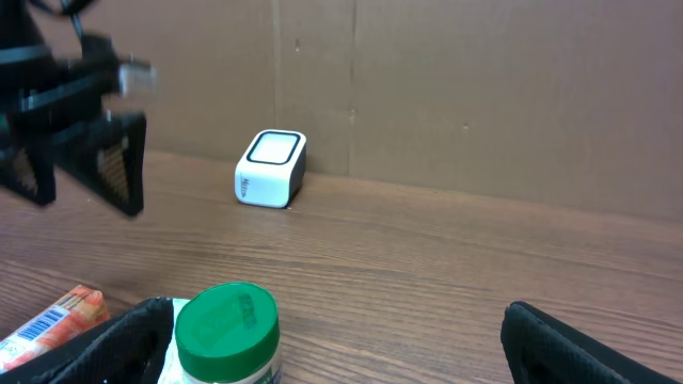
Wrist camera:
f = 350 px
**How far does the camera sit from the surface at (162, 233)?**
Approximately 46.2 centimeters.

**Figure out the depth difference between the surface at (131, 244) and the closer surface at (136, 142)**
Approximately 18.4 centimeters.

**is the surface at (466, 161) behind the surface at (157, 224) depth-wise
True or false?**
True.

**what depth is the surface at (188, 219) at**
Approximately 49.6 centimeters.

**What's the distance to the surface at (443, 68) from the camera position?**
Approximately 53.3 centimeters.

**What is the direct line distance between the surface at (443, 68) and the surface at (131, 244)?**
Approximately 50.5 centimeters.

